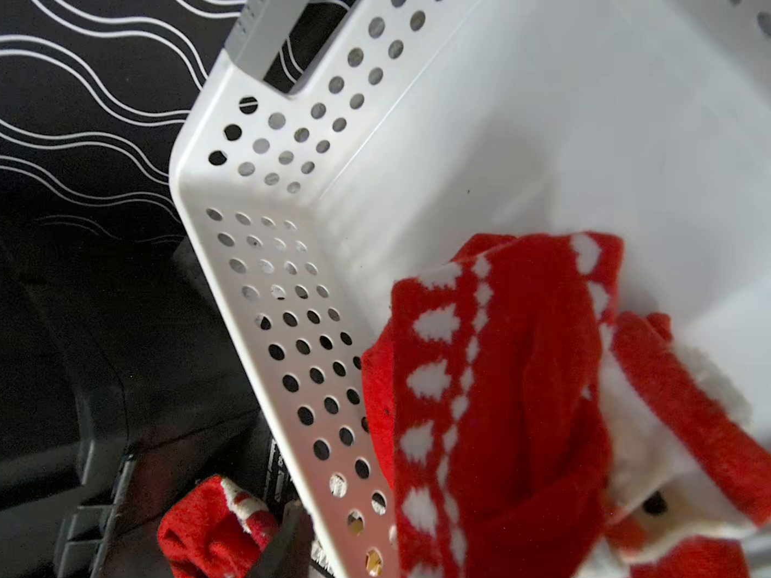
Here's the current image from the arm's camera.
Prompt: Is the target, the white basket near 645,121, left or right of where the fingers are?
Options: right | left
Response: right

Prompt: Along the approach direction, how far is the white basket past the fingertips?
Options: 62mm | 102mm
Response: 102mm

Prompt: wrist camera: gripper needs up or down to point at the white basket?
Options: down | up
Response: up

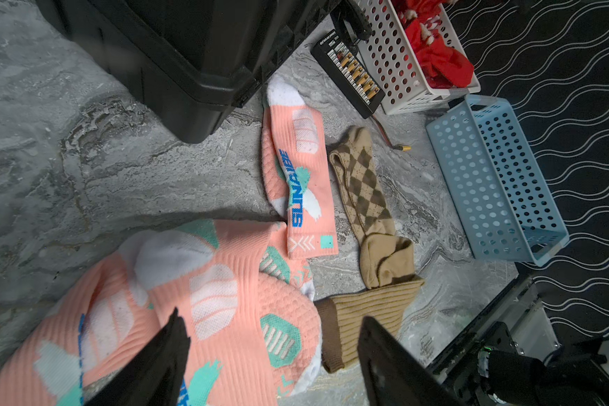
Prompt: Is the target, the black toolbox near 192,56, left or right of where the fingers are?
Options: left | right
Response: left

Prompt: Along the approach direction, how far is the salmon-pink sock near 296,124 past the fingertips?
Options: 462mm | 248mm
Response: 248mm

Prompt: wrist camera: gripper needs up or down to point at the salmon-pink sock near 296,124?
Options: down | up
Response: up

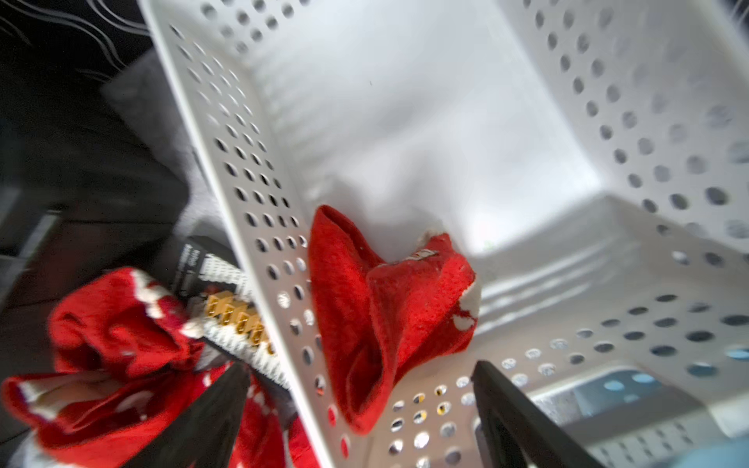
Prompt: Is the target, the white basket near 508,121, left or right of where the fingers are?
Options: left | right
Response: right

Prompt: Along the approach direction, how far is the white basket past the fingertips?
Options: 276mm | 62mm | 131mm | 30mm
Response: 131mm

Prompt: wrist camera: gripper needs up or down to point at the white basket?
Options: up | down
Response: up

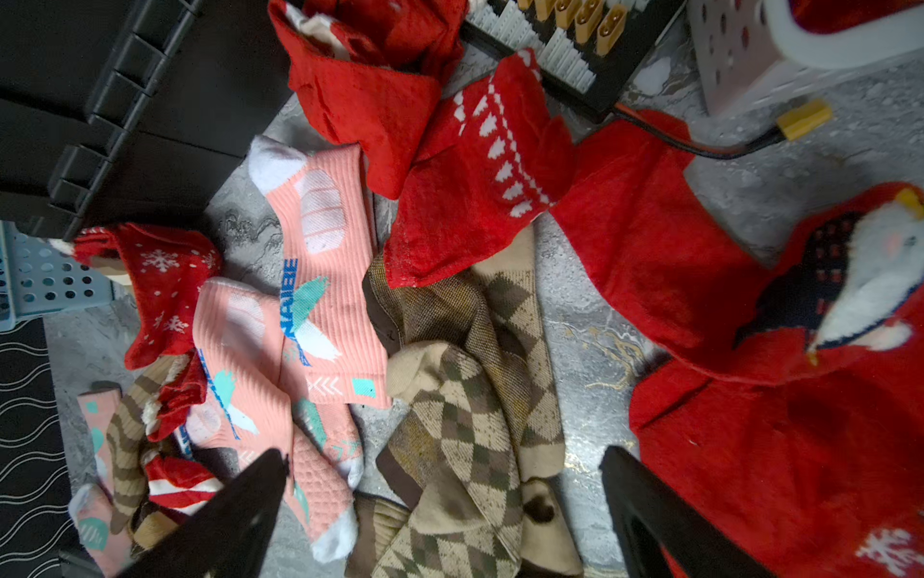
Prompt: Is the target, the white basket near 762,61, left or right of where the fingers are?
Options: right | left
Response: right

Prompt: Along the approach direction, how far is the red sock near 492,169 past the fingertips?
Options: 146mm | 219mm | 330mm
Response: 146mm

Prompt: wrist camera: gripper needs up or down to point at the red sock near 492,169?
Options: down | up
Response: up

